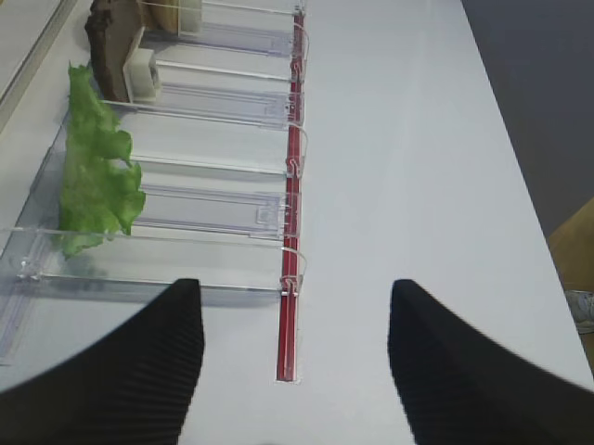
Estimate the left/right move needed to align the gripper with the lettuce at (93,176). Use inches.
4.6 in left
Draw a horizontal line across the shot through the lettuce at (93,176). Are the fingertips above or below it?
below
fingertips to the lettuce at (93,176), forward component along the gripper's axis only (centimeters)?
roughly 14.8 cm
